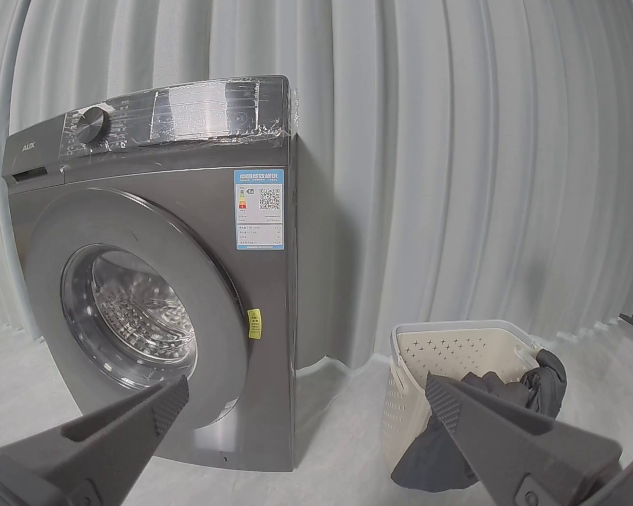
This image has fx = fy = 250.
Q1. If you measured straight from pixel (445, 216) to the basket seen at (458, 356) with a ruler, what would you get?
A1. 17.0 inches

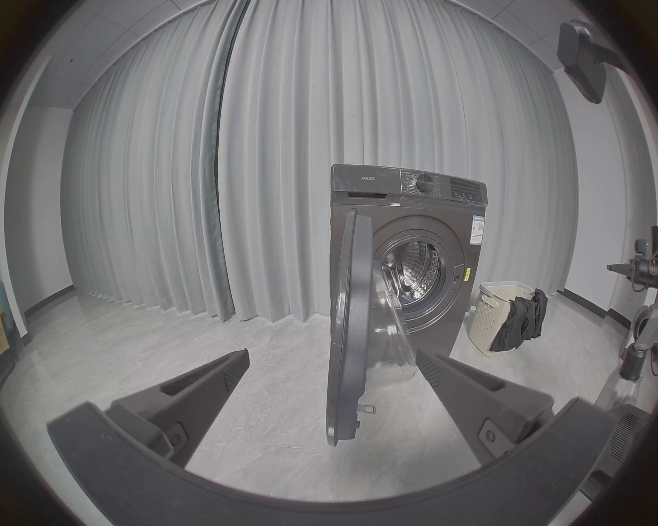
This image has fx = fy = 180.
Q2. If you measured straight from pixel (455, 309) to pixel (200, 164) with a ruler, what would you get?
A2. 58.0 inches

